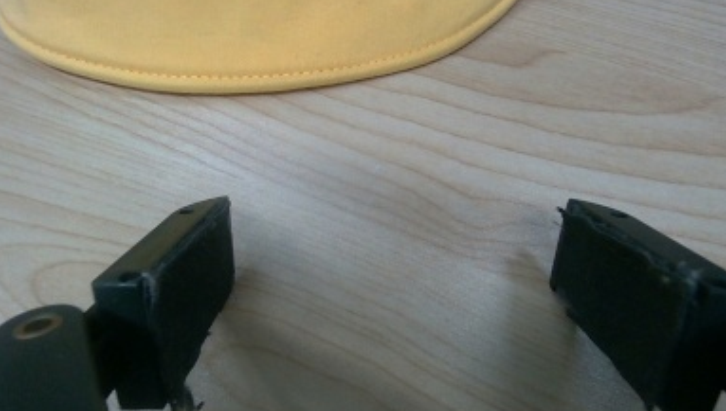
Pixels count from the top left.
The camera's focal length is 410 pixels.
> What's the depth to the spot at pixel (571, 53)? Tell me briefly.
About 141 millimetres from the camera.
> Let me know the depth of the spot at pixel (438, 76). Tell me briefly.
Estimated at 135 millimetres.
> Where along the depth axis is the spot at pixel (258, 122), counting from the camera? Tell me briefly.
Approximately 125 millimetres.
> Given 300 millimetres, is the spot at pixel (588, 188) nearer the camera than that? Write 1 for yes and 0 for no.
1
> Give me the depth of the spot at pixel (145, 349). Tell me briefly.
Maybe 61 millimetres.
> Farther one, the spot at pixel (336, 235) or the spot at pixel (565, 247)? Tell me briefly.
Farther: the spot at pixel (336, 235)
